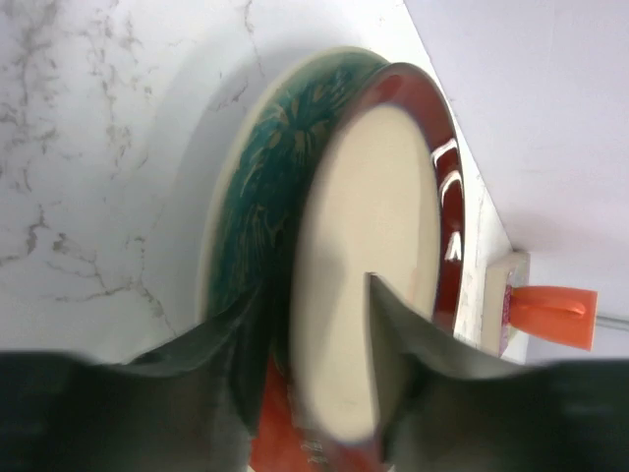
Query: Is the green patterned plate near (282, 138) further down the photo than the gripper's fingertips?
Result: No.
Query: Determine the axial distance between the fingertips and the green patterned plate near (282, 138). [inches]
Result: 1.5 in.
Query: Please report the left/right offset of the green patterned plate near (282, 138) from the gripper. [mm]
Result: 12 mm to the left.
